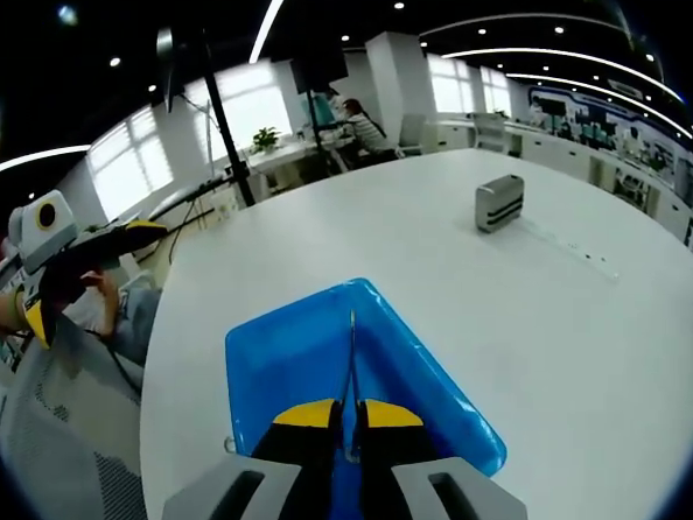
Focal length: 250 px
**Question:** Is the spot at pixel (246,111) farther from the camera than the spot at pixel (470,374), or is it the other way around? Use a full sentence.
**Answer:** Of the pair the spot at pixel (246,111) and the spot at pixel (470,374), the one farther out is the spot at pixel (246,111).

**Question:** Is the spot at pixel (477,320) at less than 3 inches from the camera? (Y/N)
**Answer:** N

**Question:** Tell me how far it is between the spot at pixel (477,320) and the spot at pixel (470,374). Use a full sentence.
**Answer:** The spot at pixel (470,374) lies at a distance from the spot at pixel (477,320) of about 2.3 inches.

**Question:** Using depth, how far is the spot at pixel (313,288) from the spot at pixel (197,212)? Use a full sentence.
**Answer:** From the spot at pixel (313,288) to the spot at pixel (197,212) it is 172.3 inches.

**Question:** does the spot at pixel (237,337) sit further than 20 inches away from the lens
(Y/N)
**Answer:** N

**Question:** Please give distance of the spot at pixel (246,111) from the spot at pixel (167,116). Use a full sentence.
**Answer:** Measured point to point, the spot at pixel (246,111) and the spot at pixel (167,116) are 53.9 inches apart.

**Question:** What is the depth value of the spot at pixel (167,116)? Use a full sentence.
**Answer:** From the lens, the spot at pixel (167,116) is about 104.3 inches away.

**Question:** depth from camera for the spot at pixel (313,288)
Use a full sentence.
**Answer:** The range from the camera to the spot at pixel (313,288) is 11.1 inches.

